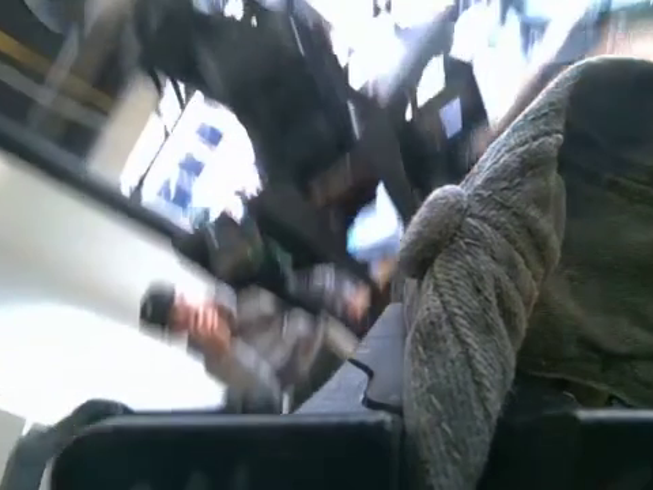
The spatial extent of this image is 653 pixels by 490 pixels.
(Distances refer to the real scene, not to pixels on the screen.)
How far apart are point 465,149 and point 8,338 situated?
11.109ft

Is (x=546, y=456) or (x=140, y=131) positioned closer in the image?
(x=546, y=456)

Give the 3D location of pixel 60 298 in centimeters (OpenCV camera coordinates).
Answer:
(-182.2, 37.1, 323.0)

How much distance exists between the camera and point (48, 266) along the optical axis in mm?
3249

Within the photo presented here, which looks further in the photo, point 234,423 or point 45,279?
point 45,279

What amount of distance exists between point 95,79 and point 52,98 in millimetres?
315

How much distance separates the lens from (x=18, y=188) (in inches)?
129.93

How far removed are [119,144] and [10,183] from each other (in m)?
0.742

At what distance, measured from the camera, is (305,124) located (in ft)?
0.809

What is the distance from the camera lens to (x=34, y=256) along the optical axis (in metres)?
3.240

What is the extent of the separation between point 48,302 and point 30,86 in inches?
58.25

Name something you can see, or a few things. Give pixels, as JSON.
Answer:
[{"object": "hat", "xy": [456, 368]}]

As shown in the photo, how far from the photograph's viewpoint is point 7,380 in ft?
8.948

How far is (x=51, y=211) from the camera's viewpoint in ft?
10.903

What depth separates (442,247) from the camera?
2.90 inches

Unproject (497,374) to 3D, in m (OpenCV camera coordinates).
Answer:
(0.026, 0.020, 0.064)

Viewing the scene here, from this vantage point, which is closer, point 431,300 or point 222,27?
point 431,300

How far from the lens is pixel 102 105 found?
3.337m
